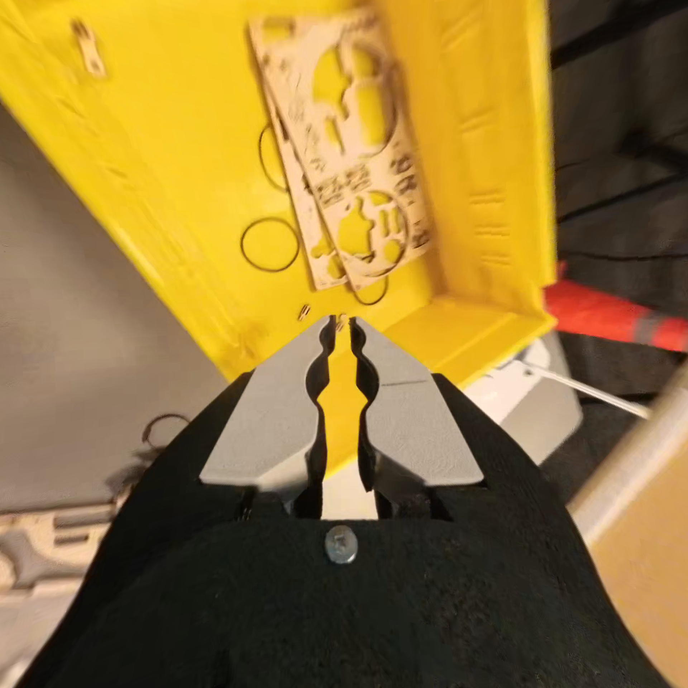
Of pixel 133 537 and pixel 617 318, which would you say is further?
pixel 617 318

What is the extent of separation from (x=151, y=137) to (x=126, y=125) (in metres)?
0.01

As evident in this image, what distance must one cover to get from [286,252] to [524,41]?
173 millimetres

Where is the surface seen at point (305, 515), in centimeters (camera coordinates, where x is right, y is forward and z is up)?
(-3.7, 28.0, -16.6)

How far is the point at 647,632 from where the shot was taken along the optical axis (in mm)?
192

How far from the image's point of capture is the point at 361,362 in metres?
0.10

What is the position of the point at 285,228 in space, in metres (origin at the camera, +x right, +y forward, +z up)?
(-0.044, 0.215, 0.086)

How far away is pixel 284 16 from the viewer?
173mm

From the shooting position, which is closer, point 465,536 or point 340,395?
point 465,536

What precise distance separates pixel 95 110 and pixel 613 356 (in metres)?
2.50

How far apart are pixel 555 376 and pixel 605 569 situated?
7.05 inches

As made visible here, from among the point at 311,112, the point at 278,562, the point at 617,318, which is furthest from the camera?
the point at 617,318

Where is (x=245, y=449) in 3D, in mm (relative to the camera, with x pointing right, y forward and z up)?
(-24, 71, -26)

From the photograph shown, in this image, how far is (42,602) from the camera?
0.26 meters

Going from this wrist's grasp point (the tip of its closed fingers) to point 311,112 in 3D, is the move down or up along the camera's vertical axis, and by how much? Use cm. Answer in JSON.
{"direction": "up", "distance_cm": 14.0}

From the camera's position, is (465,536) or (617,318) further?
(617,318)

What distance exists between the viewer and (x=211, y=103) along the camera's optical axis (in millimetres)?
176

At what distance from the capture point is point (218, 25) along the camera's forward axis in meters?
0.17

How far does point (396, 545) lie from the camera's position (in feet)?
0.16

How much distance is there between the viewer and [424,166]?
0.760 feet

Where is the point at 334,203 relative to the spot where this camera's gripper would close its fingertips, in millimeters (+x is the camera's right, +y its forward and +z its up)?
(-7, 63, 92)

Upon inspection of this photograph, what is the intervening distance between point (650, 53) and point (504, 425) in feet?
5.81

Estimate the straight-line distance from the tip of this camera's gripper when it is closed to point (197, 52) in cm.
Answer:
17.6

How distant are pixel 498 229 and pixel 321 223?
130 millimetres

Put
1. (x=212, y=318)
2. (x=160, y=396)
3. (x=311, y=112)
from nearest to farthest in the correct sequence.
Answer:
1. (x=212, y=318)
2. (x=311, y=112)
3. (x=160, y=396)

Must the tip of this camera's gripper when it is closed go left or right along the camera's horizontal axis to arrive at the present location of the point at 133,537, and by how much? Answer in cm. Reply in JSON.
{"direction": "left", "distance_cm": 4.0}

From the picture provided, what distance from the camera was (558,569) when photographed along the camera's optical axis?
1.98 inches
